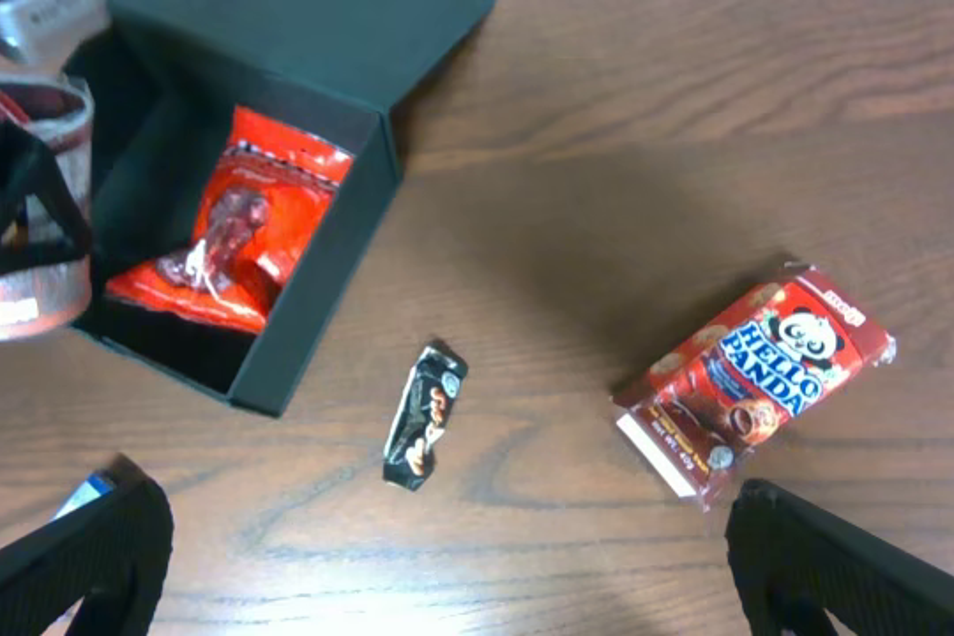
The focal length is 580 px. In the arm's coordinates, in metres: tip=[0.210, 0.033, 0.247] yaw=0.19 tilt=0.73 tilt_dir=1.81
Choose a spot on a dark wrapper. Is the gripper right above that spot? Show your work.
Dark wrapper: at (439, 371)
Where the gripper would land: (463, 502)
Offset right in the image ≈ -0.015 m
Offset up in the image ≈ 0.075 m
Image right, in the arm's axes = (cos(yaw), sin(yaw)) = (cos(0.19), sin(0.19)) = (0.982, 0.189)
Image up, in the arm's axes = (-sin(yaw), cos(yaw)) = (-0.189, 0.982)
Move = offset right · image right + offset up · image up = -0.015 · (0.982, 0.189) + 0.075 · (-0.189, 0.982) = (-0.029, 0.071) m
New position = tip + move = (0.210, 0.033) + (-0.029, 0.071) = (0.181, 0.104) m
Distance to move = √((-0.029)² + 0.071²) = 0.077 m
Lined up (within 0.02 m)? 0.077 ≥ 0.02, so no
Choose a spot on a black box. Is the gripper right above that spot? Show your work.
Black box: at (313, 60)
Where the gripper would land: (463, 502)
Offset right in the image ≈ -0.092 m
Offset up in the image ≈ 0.255 m
Image right, in the arm's axes = (cos(yaw), sin(yaw)) = (cos(0.19), sin(0.19)) = (0.982, 0.189)
Image up, in the arm's axes = (-sin(yaw), cos(yaw)) = (-0.189, 0.982)
Move = offset right · image right + offset up · image up = -0.092 · (0.982, 0.189) + 0.255 · (-0.189, 0.982) = (-0.139, 0.233) m
New position = tip + move = (0.210, 0.033) + (-0.139, 0.233) = (0.071, 0.266) m
Distance to move = √((-0.139)² + 0.233²) = 0.271 m
Lined up (within 0.02 m)? 0.271 ≥ 0.02, so no
